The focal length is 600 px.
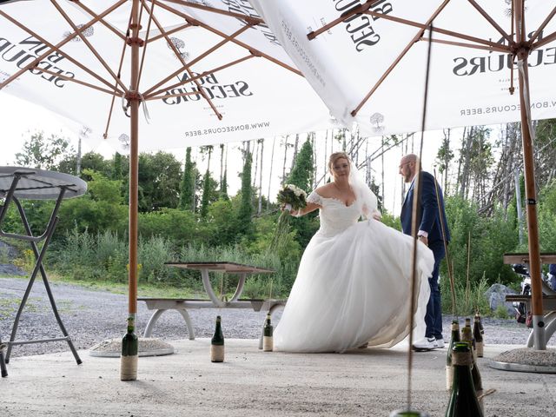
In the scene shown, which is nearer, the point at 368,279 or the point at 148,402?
the point at 148,402

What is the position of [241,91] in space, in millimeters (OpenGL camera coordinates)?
(-313, 992, -5117)

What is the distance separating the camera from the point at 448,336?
25.0ft

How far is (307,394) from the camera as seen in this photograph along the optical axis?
2277 millimetres

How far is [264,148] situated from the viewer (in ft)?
79.5

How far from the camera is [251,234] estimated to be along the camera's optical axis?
16.6 metres

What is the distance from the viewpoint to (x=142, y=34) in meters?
4.70

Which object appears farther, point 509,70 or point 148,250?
point 148,250

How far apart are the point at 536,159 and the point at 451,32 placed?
63.6 ft

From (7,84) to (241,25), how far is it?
1919 millimetres

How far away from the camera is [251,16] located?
13.0ft

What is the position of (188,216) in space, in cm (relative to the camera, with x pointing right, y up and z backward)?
(-252, -23, -1689)

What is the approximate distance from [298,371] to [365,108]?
7.84 ft

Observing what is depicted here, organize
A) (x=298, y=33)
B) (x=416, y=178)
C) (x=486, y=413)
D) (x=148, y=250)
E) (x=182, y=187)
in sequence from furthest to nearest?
(x=182, y=187)
(x=148, y=250)
(x=298, y=33)
(x=486, y=413)
(x=416, y=178)

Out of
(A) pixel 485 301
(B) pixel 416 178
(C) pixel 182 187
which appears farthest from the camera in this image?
(C) pixel 182 187

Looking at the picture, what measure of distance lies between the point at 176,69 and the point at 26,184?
2503 mm

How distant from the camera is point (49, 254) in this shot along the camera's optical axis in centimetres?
1498

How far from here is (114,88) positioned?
4.39 meters

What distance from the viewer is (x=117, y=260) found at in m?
14.0

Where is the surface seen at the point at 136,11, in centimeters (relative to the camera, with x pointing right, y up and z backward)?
(-99, 138, -421)

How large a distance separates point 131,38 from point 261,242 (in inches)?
434

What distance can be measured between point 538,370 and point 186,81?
307 centimetres

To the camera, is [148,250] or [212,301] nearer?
[212,301]
